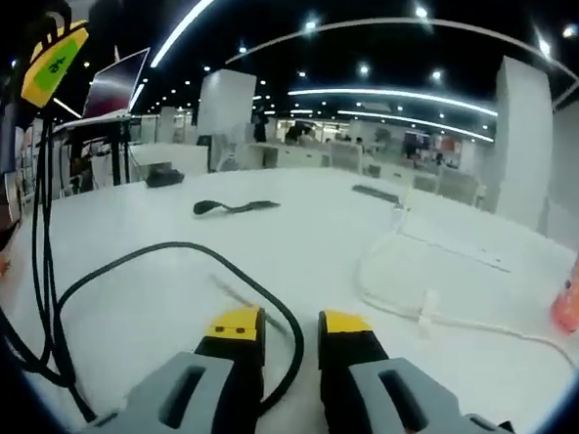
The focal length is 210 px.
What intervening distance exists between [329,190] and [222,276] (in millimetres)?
390

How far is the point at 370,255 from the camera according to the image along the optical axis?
21.1 cm

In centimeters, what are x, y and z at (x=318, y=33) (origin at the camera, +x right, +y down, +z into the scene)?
(44.0, -307.3, 242.1)

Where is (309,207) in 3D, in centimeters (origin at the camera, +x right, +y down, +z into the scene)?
(3.4, -1.6, 35.3)

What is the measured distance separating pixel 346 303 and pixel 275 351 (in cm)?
6.7

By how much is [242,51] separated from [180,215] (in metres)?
4.356

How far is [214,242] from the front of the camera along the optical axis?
8.21 inches

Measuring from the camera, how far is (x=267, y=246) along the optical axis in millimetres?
215

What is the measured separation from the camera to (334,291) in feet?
0.505

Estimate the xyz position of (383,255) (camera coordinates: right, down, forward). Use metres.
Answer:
(0.105, 0.044, 0.212)

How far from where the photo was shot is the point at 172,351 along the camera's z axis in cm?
8.5

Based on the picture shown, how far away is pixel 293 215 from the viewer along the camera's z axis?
0.310 metres

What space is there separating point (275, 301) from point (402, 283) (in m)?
0.116

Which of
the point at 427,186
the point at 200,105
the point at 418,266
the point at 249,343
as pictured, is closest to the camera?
the point at 249,343

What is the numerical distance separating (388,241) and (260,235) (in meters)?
0.163

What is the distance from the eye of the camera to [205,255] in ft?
0.602

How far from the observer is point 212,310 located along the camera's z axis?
0.404 feet

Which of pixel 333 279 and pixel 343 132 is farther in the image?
pixel 343 132

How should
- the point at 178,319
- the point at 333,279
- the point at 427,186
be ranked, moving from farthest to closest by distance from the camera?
the point at 427,186, the point at 333,279, the point at 178,319

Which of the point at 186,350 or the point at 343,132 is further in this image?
the point at 343,132

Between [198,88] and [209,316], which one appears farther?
[198,88]

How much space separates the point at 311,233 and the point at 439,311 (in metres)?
0.173

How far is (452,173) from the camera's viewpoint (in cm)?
143.4
